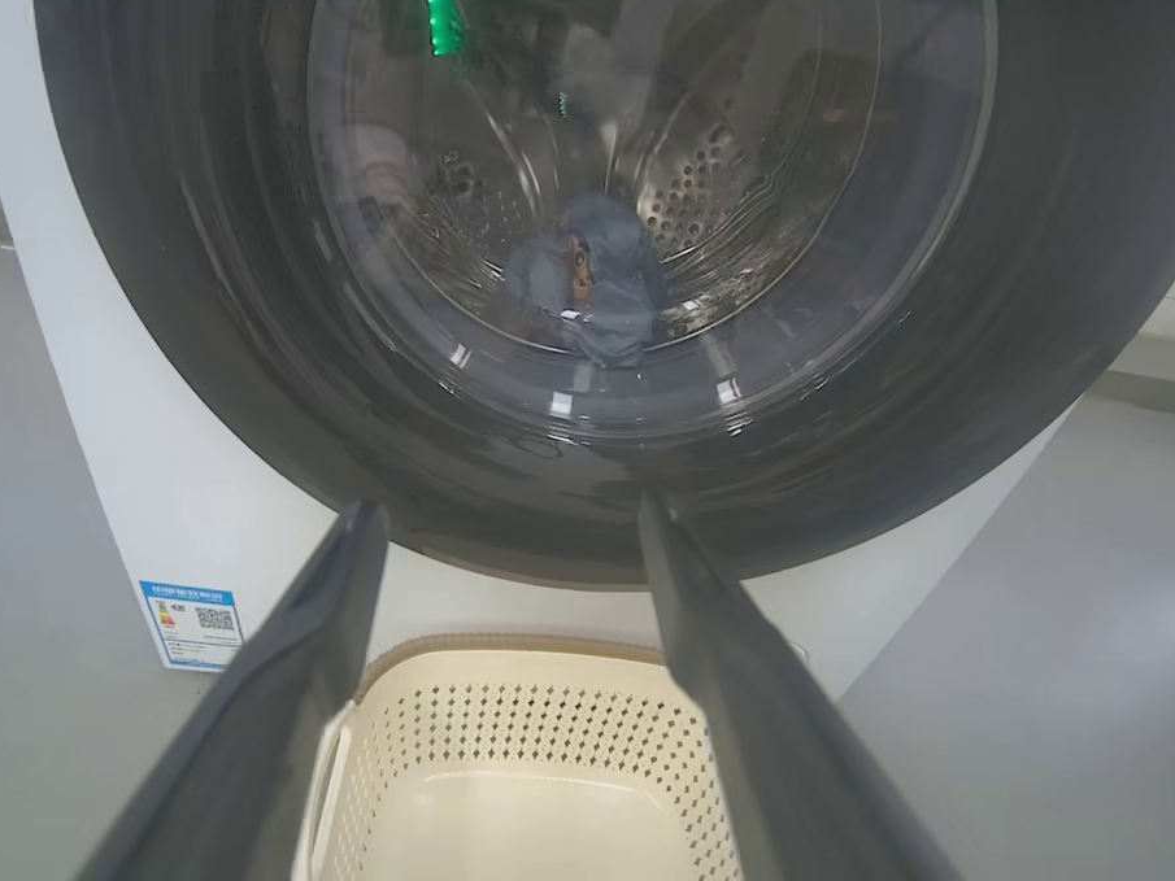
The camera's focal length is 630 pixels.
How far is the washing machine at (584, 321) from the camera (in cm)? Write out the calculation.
True size: about 52.4 cm
Edges: (40, 321), (1143, 321)
Size in the image = 1143 - 40 = 1103 px
Depth = focal length * true size / size in the image = 630 * 52.4 / 1103 = 29.9 cm
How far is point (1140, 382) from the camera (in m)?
1.142
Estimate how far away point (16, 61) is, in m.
0.249
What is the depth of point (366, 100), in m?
0.281
